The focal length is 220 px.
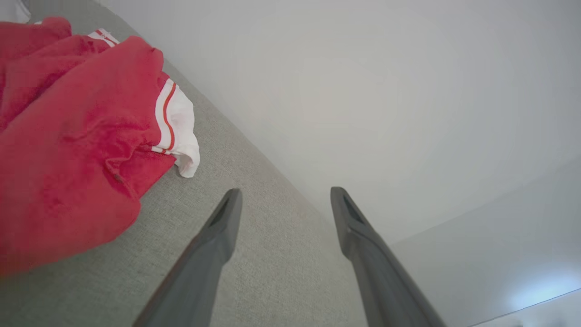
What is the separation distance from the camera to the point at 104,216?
143mm

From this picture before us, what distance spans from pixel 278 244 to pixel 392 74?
42.0 centimetres

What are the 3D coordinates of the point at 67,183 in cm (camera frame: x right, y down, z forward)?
(-13.5, 1.6, 13.1)

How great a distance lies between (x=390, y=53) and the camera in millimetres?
456

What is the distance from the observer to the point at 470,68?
465 mm

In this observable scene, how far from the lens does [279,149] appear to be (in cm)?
56.9

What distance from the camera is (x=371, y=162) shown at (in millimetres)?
593

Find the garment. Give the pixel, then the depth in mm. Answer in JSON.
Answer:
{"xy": [68, 136], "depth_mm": 137}

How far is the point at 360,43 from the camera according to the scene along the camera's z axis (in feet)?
1.462

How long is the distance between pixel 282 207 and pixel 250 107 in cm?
26.3

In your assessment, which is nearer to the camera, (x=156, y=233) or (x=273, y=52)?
(x=156, y=233)

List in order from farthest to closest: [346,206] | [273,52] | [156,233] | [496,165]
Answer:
[496,165] > [273,52] > [156,233] > [346,206]

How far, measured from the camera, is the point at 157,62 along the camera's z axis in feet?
0.863

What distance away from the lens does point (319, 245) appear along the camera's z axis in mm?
380

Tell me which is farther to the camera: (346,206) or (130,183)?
(130,183)

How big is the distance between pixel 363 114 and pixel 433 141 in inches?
8.18

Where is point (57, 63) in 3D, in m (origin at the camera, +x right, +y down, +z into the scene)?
(-0.169, -0.068, 0.154)

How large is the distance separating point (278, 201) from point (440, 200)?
0.577m
